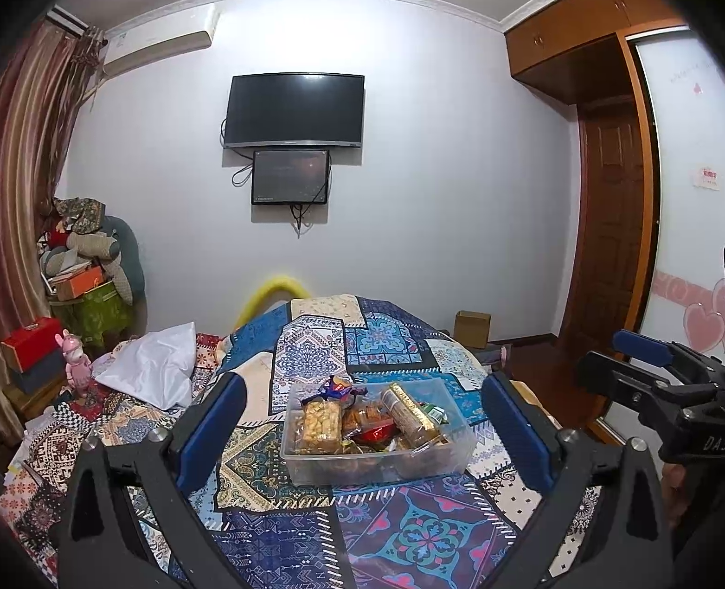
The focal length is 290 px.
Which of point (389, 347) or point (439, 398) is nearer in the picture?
point (439, 398)

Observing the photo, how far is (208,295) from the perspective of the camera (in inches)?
57.79

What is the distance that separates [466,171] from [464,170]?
16 mm

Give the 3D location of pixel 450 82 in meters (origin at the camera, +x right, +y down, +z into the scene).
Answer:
(0.536, -1.299, 1.329)

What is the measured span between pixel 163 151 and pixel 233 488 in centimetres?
168.8

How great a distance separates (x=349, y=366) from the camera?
656mm

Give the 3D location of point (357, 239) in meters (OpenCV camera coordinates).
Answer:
(-0.028, -0.299, 1.535)

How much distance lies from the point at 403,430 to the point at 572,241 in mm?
2213

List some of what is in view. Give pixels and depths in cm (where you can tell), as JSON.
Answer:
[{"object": "purple wrapper", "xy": [336, 389], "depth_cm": 38.8}, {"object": "patterned cloth", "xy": [411, 541]}, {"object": "pink toy", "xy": [76, 360]}, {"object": "long gold-wrapped roll", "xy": [411, 413], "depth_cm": 33.8}, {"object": "white pillow", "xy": [150, 365], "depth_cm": 74.4}, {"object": "clear plastic box", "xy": [317, 471]}]

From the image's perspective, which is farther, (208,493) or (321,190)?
(321,190)

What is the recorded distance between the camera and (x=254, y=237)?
143.2 centimetres

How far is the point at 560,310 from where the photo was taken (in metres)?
1.939

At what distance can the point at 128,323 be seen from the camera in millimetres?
1230

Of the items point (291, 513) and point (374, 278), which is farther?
point (374, 278)

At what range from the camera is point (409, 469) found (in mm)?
324

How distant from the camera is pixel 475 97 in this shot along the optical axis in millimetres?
1380

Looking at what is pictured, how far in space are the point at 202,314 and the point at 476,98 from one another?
213.9 centimetres

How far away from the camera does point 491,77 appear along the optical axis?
1.345 m
